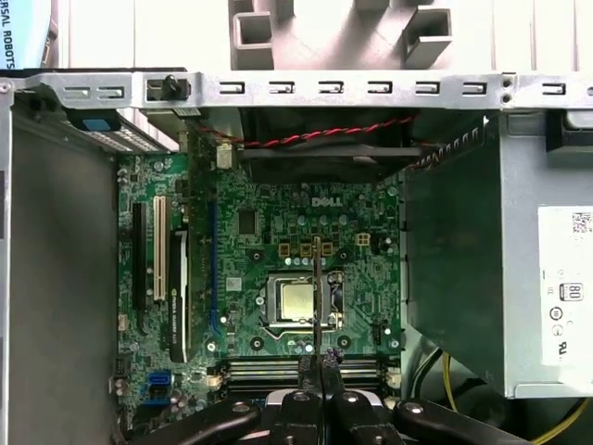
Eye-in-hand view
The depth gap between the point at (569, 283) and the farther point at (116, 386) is 5 inches.
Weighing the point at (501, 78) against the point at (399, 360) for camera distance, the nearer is the point at (501, 78).
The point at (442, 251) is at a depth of 10 inches.
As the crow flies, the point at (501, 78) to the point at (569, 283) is 4 inches.
